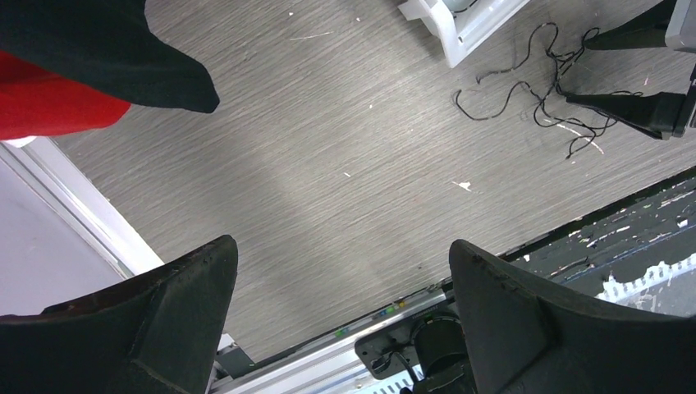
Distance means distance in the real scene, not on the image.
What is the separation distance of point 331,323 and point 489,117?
29.2cm

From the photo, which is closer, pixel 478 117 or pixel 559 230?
pixel 478 117

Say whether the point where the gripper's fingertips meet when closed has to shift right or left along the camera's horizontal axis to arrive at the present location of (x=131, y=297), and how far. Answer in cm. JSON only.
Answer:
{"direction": "left", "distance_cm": 4.8}

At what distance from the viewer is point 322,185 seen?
35.6cm

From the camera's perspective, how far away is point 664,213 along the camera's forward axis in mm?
392

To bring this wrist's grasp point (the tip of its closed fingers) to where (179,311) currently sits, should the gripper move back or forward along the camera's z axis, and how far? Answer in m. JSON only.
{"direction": "back", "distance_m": 0.052}

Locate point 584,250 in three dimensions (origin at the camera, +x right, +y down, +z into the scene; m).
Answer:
(0.274, 0.060, 0.406)

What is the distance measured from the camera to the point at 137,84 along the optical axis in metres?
0.146

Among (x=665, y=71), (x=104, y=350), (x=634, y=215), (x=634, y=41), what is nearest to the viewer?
(x=104, y=350)

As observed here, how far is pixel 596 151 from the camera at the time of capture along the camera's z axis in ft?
1.174

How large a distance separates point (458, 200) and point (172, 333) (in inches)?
12.75

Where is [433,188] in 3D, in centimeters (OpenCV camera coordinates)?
(8.8, -1.1, 36.4)

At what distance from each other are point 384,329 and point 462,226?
16.0cm

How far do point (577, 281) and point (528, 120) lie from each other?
0.716ft

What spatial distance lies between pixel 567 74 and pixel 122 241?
470 millimetres

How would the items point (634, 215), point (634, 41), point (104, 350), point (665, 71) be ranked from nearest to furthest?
point (104, 350)
point (634, 41)
point (665, 71)
point (634, 215)

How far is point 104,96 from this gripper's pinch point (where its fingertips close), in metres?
0.153

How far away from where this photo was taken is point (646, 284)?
429 mm

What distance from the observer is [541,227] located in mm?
391

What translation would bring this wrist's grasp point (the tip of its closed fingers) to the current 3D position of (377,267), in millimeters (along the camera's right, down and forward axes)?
(36, 58, 250)

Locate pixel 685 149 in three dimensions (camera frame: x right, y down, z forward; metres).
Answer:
(0.349, -0.051, 0.363)

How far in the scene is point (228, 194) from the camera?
0.353 meters

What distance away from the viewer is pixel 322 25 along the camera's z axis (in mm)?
296

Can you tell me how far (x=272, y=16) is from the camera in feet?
0.955

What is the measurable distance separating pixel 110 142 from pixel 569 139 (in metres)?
0.441

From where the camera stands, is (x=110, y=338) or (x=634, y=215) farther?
(x=634, y=215)

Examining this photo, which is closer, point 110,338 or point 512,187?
point 110,338
